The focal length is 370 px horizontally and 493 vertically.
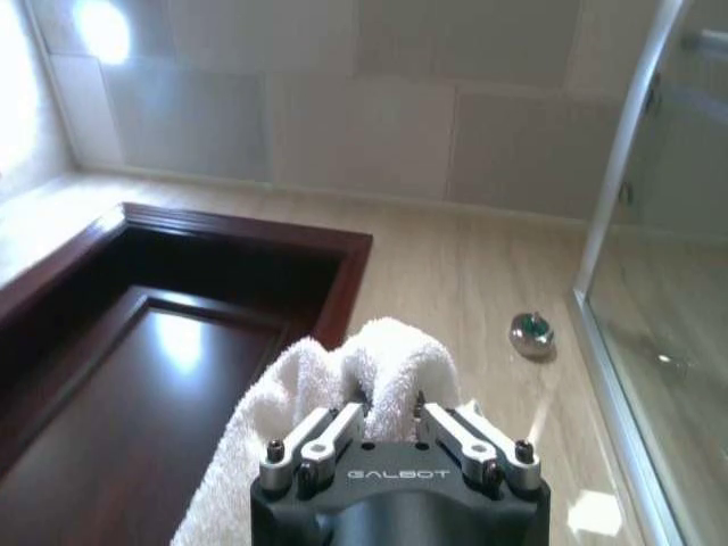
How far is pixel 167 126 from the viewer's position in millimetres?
1319

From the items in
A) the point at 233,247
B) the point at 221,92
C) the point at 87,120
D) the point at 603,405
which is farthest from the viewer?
the point at 87,120

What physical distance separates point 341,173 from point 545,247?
0.662m

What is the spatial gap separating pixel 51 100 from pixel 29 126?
0.114 m

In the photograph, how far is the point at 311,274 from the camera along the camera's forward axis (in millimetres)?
1051

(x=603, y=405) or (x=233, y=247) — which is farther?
(x=233, y=247)

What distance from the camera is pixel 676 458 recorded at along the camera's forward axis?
1.769ft

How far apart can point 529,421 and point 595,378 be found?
0.165m

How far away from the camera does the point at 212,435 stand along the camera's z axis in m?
0.762

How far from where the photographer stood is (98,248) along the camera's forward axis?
103.7 cm

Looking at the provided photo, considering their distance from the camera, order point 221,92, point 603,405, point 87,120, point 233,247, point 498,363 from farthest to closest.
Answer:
point 87,120 > point 221,92 > point 233,247 > point 498,363 > point 603,405

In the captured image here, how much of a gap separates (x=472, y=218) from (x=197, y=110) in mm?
966

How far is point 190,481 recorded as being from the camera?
2.245 feet

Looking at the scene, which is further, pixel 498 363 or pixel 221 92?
pixel 221 92

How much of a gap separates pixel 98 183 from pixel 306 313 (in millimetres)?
947

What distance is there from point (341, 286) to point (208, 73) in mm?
740

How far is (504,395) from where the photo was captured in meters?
0.710

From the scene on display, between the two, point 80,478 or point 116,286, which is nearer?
point 80,478

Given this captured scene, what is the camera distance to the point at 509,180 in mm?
1149

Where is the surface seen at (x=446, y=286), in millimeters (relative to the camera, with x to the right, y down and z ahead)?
(202, 18, 953)

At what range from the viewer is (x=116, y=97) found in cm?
131.6

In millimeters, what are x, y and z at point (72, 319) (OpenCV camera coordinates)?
(-767, 83, 960)

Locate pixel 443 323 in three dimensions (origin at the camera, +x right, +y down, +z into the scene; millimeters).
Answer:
(173, 81, 854)
